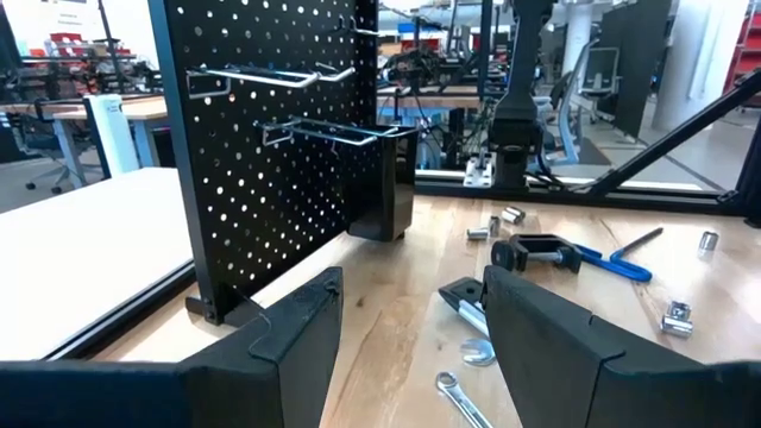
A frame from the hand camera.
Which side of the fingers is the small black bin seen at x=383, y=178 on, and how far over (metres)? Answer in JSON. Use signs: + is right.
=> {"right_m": -0.011}
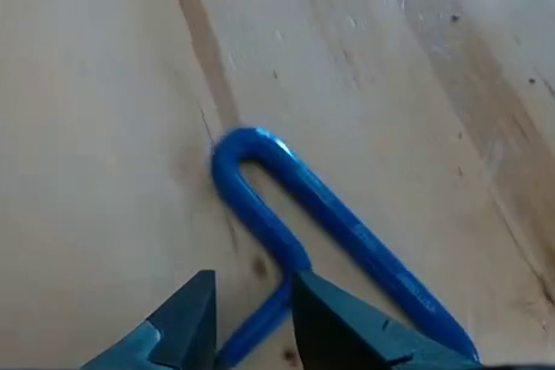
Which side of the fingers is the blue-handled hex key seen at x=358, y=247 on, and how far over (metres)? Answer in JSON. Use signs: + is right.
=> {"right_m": 0.032}
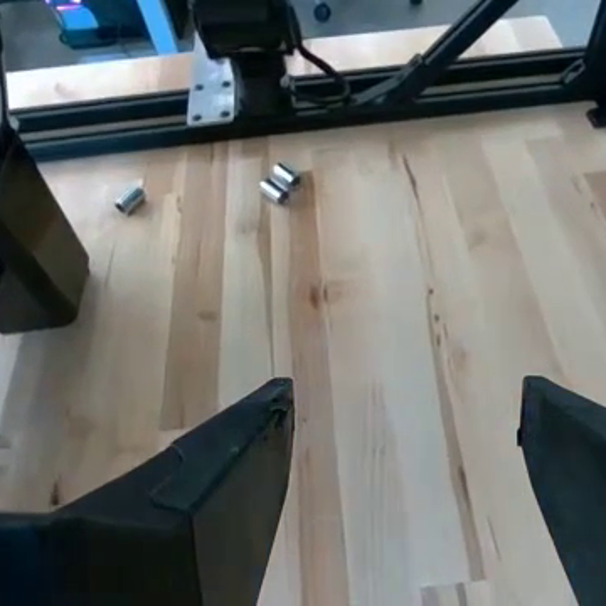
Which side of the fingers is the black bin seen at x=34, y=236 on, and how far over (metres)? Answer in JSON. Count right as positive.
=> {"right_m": -0.241}
